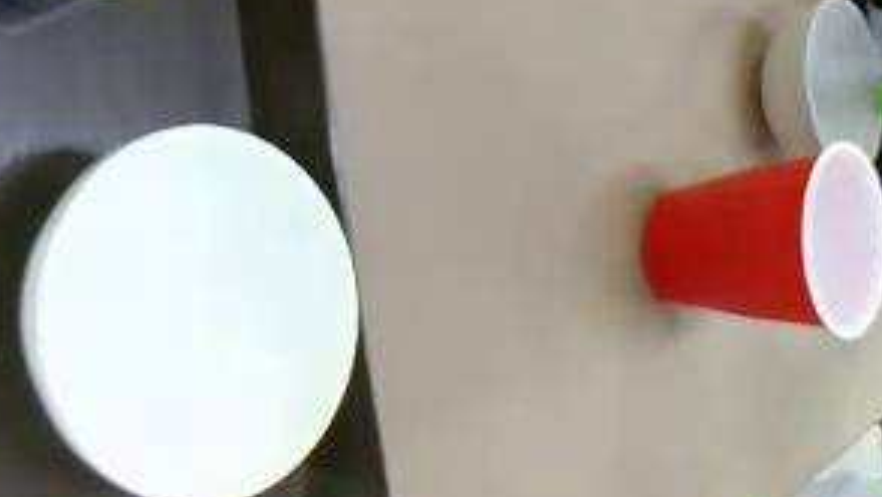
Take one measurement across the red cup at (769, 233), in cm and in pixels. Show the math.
Physical size ≈ 7.9 cm
Endpoints: (752, 315), (784, 165)
Apparent size = √((784 − 752)² + (315 − 165)²) = 153 px
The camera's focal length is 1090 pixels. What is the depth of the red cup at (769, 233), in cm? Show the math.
Depth = focal length × physical size ÷ apparent size = 1090 × 7.9 ÷ 153 = 56.3 cm
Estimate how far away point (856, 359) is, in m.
0.82
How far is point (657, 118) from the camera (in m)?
0.62
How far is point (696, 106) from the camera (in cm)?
64.7
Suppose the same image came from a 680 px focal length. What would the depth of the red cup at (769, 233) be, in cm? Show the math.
Depth = focal length × physical size ÷ apparent size = 680 × 7.9 ÷ 153 = 35.1 cm
